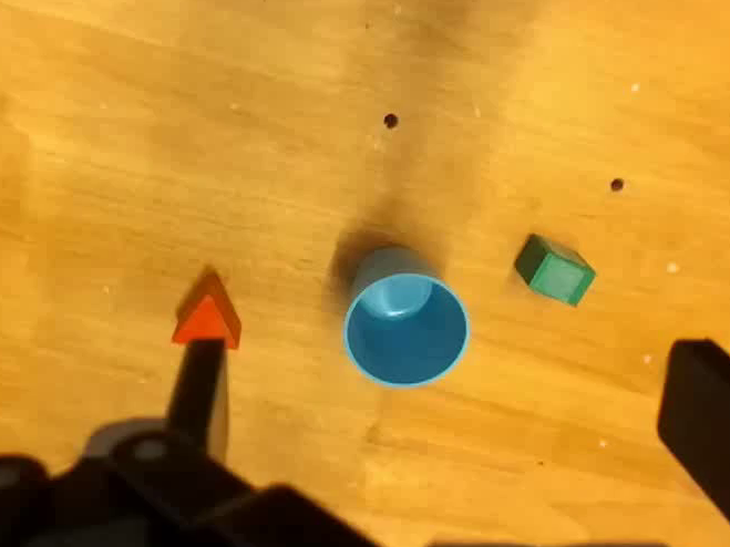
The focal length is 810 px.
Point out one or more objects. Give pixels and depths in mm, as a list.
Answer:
- cup (409, 338): 598 mm
- green block (556, 272): 559 mm

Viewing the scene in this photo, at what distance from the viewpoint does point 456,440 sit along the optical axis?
2.145 ft

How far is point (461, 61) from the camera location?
553 mm

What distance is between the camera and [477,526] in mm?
685

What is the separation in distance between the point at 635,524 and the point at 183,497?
0.665m

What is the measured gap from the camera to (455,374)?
2.076 feet

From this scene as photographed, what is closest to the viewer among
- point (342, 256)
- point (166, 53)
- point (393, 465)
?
point (166, 53)

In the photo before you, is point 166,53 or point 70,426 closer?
point 166,53

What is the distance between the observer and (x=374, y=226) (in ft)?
1.932

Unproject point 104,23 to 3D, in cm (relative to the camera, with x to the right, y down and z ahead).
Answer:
(-17.3, -16.5, 53.4)

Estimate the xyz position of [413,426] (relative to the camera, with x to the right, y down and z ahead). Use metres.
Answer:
(0.038, 0.123, 0.648)

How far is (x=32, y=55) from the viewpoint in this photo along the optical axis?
53.9 cm

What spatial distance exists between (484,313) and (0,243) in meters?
0.362

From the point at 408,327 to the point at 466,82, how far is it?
17.9 cm

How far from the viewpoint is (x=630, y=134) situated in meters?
0.575

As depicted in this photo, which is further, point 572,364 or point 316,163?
point 572,364

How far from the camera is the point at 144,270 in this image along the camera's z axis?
0.593 metres

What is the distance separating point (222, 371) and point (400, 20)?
0.443m
